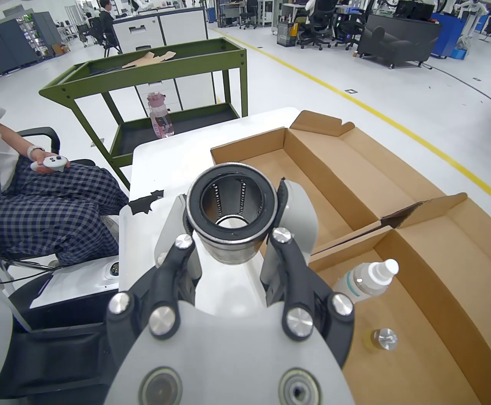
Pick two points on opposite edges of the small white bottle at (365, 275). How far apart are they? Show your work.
Physical size ≈ 3.8 cm
Opposite edges: (361, 263), (372, 296)
Size in the image = sqrt((372 - 361)^2 + (296 - 263)^2) = 35 px
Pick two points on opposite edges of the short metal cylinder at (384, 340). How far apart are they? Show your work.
Physical size ≈ 2.4 cm
Opposite edges: (384, 328), (384, 349)
Size in the image = 349 - 328 = 21 px
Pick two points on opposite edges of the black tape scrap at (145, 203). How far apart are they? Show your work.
Physical size ≈ 6.0 cm
Opposite edges: (131, 210), (162, 197)
Size in the image = sqrt((162 - 131)^2 + (210 - 197)^2) = 34 px
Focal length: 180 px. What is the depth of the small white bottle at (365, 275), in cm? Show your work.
Distance from the camera = focal length * physical size / size in the image = 180 * 3.8 / 35 = 19.5 cm
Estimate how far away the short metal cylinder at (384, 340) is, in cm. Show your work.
Distance from the camera = focal length * physical size / size in the image = 180 * 2.4 / 21 = 20.6 cm
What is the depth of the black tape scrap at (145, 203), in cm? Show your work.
Distance from the camera = focal length * physical size / size in the image = 180 * 6.0 / 34 = 31.8 cm
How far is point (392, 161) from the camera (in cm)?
45.1
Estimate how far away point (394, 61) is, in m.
2.386
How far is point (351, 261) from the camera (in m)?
0.311
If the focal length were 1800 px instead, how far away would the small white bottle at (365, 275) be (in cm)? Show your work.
Distance from the camera = focal length * physical size / size in the image = 1800 * 3.8 / 35 = 195.4 cm
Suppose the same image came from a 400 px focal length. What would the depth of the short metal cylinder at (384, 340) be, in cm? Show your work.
Distance from the camera = focal length * physical size / size in the image = 400 * 2.4 / 21 = 45.7 cm
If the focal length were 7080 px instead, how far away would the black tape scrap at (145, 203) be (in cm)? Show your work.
Distance from the camera = focal length * physical size / size in the image = 7080 * 6.0 / 34 = 1249.4 cm
